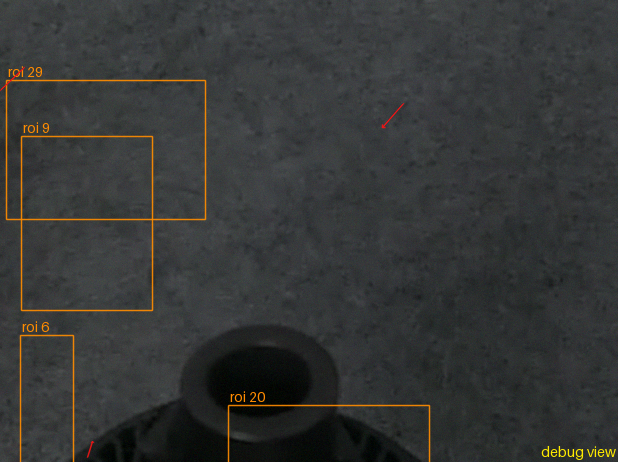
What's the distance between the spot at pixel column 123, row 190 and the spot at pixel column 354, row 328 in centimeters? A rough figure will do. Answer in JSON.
{"estimate_cm": 8}
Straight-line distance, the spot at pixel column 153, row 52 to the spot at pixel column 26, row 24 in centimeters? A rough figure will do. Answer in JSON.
{"estimate_cm": 5}
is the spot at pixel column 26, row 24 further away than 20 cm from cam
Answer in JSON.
{"estimate": true}
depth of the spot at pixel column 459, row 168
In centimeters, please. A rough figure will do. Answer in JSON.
{"estimate_cm": 25}
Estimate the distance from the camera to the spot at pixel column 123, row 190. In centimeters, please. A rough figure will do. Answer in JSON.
{"estimate_cm": 27}
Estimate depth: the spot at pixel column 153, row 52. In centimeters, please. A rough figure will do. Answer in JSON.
{"estimate_cm": 29}
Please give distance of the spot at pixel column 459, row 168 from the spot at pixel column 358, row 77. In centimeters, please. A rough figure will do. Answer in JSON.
{"estimate_cm": 4}
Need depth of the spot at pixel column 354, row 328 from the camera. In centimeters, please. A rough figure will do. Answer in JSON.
{"estimate_cm": 24}
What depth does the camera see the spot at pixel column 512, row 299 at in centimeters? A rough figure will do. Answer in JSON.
{"estimate_cm": 23}
